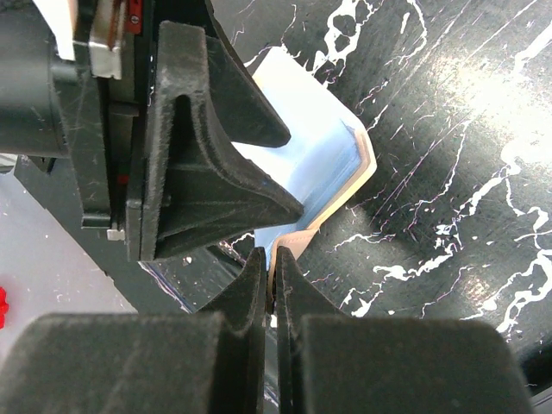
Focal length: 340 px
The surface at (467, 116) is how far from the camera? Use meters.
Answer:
0.192 m.
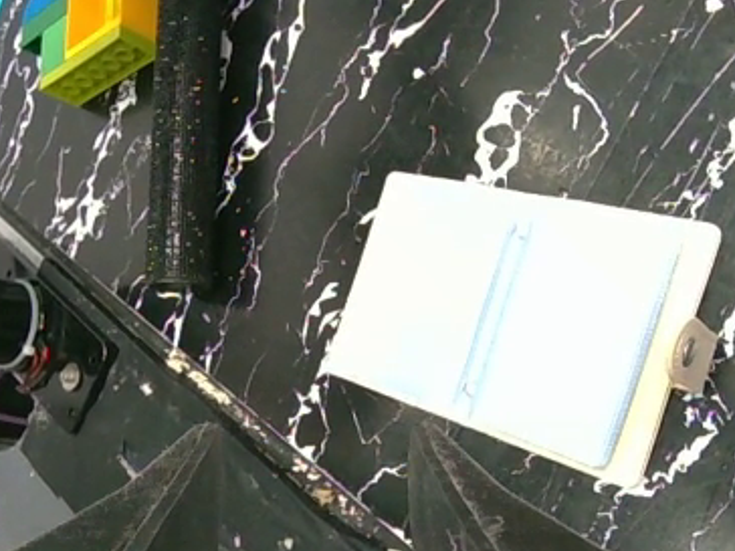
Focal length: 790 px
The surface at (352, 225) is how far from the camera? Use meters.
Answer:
0.410 m.
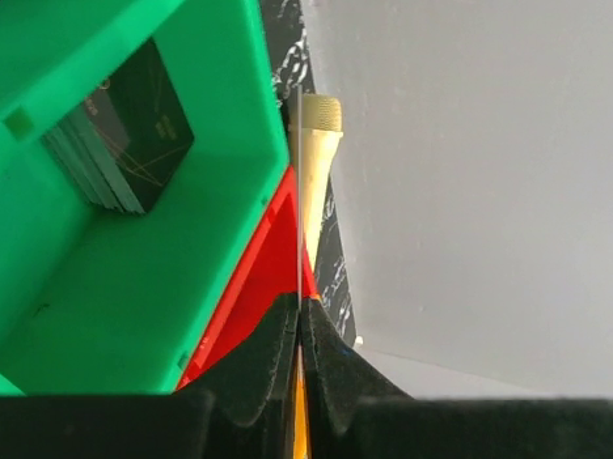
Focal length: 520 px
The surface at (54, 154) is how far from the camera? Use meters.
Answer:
0.218 m.
